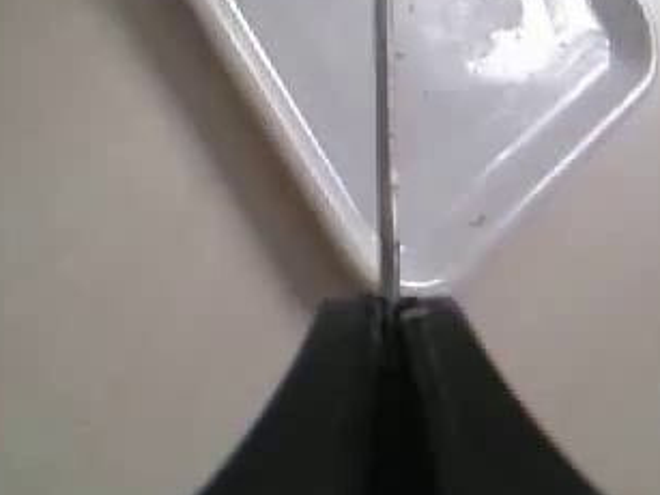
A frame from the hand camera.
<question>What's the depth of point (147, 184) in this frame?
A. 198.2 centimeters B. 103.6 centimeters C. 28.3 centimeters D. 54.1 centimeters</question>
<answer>C. 28.3 centimeters</answer>
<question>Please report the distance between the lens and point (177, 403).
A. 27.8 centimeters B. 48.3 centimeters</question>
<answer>A. 27.8 centimeters</answer>
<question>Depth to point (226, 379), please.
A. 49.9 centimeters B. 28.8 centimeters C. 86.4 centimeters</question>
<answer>B. 28.8 centimeters</answer>
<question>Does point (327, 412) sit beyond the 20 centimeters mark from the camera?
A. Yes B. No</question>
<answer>B. No</answer>
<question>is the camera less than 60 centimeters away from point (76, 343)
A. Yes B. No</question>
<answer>A. Yes</answer>
